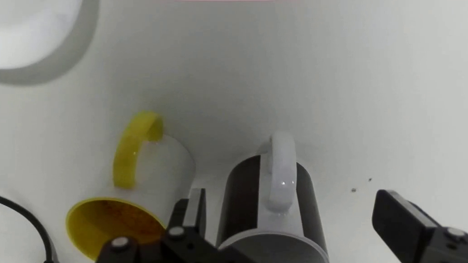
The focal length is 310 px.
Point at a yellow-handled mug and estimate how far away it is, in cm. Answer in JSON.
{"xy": [112, 216], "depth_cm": 27.1}
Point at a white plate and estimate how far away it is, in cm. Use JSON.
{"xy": [2, 33], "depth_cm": 24.1}
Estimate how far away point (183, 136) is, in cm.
28.7
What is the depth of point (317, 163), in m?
0.290
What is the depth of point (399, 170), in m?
0.287
